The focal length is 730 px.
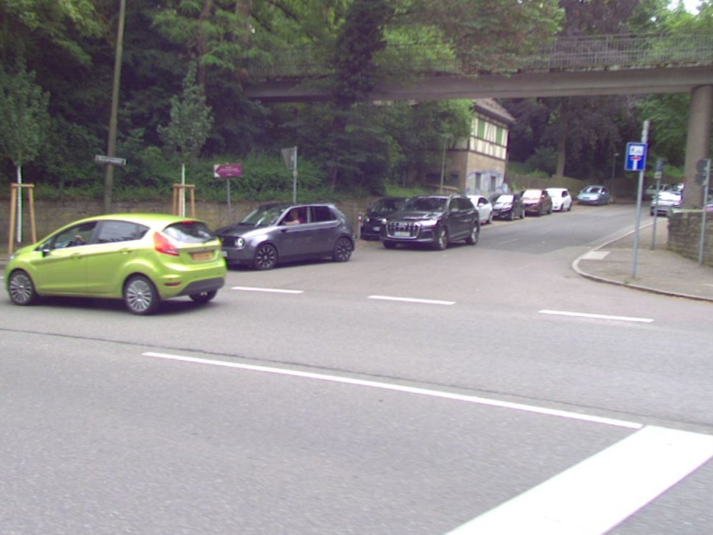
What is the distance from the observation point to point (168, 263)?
33.3 feet

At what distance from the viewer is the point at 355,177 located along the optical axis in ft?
114

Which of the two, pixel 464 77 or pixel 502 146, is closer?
pixel 464 77

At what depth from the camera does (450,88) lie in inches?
1250

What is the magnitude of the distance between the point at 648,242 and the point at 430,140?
1289 cm

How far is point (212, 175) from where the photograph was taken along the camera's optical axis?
83.2 feet

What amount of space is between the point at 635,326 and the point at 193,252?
19.2 ft

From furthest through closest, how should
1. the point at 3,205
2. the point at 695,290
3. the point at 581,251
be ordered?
1. the point at 581,251
2. the point at 3,205
3. the point at 695,290

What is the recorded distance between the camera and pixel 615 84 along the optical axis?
3082cm

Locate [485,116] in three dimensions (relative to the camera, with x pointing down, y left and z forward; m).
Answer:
(-9.17, -7.97, 45.73)

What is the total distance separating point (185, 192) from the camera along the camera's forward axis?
2447 centimetres

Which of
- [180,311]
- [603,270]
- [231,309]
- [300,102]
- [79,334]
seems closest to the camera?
[79,334]

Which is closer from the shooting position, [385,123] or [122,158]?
[122,158]

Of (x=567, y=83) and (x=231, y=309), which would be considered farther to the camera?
(x=567, y=83)

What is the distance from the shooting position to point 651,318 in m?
10.2

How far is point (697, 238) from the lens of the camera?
74.7ft

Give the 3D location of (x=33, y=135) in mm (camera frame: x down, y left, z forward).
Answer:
(-3329, 8406, 18255)

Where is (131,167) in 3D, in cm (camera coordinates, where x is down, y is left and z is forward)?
(-326, 759, 2396)

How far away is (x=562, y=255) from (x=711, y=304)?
1179cm

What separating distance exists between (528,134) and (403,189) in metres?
33.2

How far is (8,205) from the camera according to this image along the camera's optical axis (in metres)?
22.2

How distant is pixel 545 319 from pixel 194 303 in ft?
15.8

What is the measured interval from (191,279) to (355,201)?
21.3 meters
